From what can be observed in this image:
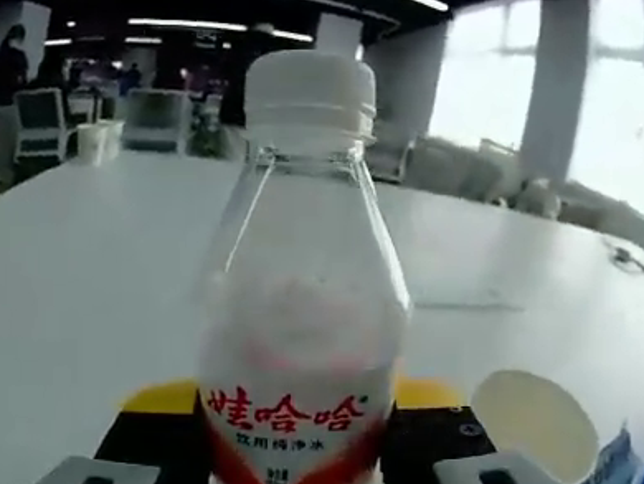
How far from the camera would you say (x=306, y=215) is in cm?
7.4

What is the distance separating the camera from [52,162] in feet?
6.30

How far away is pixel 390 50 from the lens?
17.432 feet

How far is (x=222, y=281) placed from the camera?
0.237ft

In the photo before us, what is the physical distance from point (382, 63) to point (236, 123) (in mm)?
4468

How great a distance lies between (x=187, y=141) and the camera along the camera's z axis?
8.036 feet

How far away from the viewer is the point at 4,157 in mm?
1884

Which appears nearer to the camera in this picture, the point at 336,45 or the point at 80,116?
the point at 80,116

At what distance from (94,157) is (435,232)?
0.68 m

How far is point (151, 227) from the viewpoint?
1.291ft

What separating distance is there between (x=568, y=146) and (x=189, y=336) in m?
2.96

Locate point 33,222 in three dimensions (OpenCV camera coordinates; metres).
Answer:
(-0.352, -0.022, 0.324)

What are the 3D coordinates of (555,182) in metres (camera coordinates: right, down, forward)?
(1.896, -0.454, 2.344)

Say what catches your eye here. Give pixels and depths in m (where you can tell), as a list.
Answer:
- table [2,337]: 0.162 m
- water bottle [303,354]

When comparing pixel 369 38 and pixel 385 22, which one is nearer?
pixel 385 22

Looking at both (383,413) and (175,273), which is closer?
(383,413)

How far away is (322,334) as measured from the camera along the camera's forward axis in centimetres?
7.0

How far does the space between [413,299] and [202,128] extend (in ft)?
9.37
